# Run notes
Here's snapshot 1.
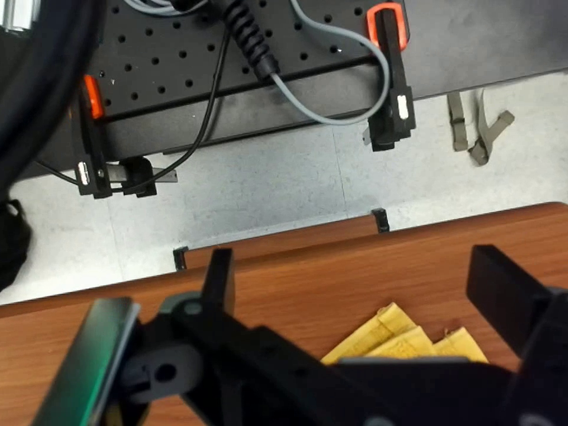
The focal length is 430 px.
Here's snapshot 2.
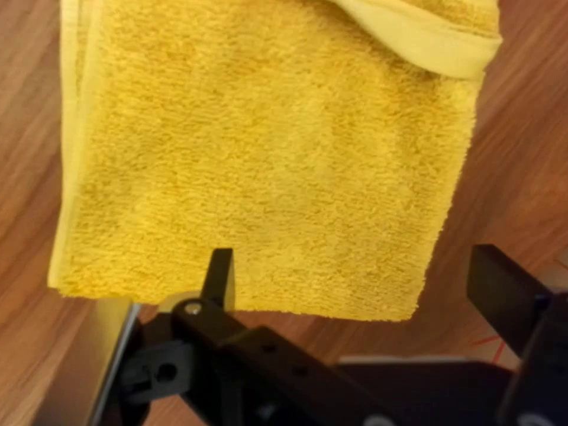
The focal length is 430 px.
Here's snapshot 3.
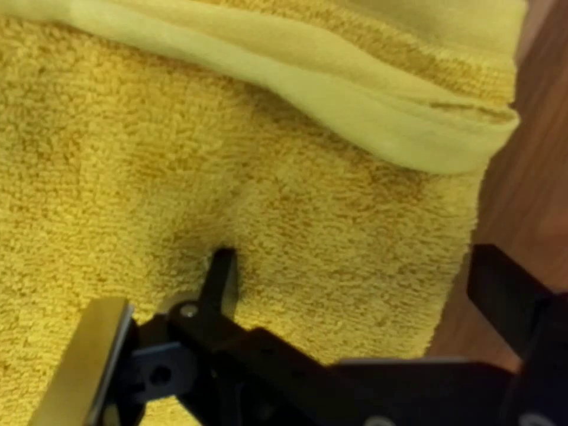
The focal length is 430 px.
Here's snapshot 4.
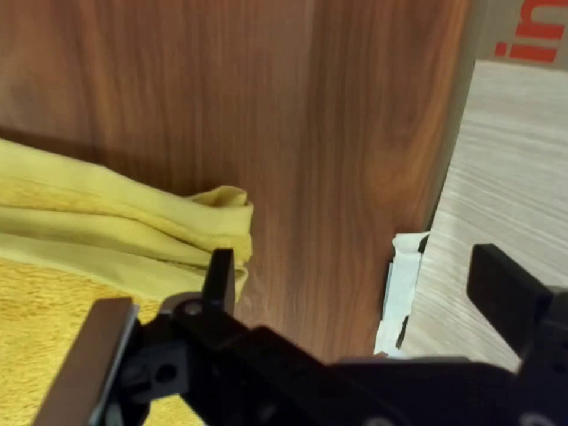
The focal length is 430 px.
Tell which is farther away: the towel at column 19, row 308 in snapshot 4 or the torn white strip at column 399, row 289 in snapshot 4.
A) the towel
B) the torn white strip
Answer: B)
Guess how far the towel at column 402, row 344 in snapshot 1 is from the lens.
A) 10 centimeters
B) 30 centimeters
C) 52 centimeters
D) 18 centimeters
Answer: B)
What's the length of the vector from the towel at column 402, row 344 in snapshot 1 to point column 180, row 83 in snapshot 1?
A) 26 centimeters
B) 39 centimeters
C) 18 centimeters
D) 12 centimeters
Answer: A)
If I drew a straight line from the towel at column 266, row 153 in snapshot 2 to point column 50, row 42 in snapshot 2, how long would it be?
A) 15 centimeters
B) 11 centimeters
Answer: B)
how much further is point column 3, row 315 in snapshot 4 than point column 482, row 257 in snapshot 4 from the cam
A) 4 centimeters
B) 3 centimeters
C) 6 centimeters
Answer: B)
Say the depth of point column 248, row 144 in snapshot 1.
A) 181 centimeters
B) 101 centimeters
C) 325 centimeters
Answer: B)
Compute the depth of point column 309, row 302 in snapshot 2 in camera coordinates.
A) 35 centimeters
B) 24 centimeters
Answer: B)
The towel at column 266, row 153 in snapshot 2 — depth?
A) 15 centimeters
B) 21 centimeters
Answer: B)
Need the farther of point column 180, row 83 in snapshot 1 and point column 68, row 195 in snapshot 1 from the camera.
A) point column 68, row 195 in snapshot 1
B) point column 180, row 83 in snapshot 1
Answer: A)
